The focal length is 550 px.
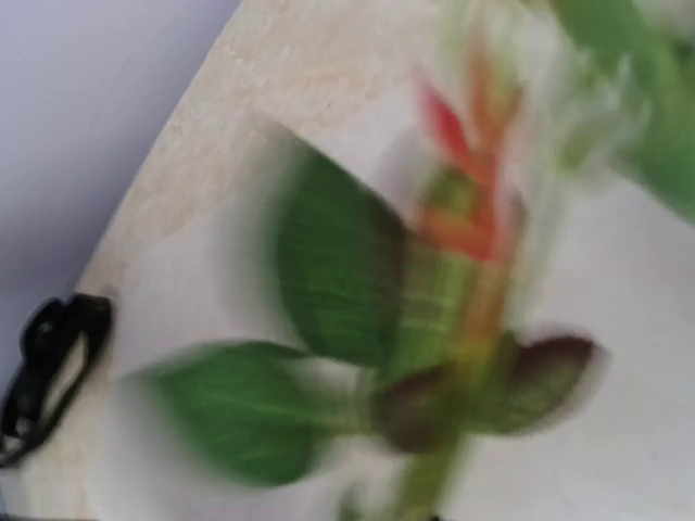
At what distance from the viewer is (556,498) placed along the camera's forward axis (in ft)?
0.614

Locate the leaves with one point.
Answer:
(326,293)

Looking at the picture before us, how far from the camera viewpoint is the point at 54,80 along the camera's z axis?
1.455 feet

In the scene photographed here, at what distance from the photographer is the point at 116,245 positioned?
47.2cm

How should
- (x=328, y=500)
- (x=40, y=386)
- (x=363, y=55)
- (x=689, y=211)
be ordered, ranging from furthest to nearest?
(x=40, y=386) → (x=363, y=55) → (x=328, y=500) → (x=689, y=211)

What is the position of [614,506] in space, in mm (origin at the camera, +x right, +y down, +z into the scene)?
(96, 86, 173)

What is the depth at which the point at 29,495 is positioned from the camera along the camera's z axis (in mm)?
457

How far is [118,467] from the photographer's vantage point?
0.372m

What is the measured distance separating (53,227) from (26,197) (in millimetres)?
41

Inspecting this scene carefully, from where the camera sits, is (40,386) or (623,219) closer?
(623,219)

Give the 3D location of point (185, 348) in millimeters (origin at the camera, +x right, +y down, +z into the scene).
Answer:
(-105, 59, 360)

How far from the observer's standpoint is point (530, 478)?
196mm

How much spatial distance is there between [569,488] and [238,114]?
1.101ft

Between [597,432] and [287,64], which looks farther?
[287,64]

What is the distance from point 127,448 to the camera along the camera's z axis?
0.372m

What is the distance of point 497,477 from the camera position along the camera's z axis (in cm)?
20.4

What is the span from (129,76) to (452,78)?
33.3 cm

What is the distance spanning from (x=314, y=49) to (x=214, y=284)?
0.175 m
